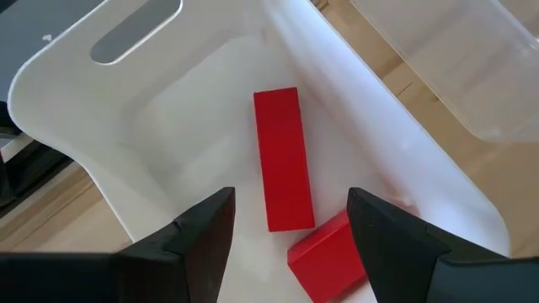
(1) Sweeping a ruler's edge top-to-bottom across the picture, which object does it meet first, the red block near (324, 254) or the red bar? Answer in JSON.
Solution: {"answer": "the red bar"}
(2) Turn the image upside down: which of the red block near (324, 254) or the red bar would now appear higher? Answer in JSON.
Solution: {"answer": "the red block"}
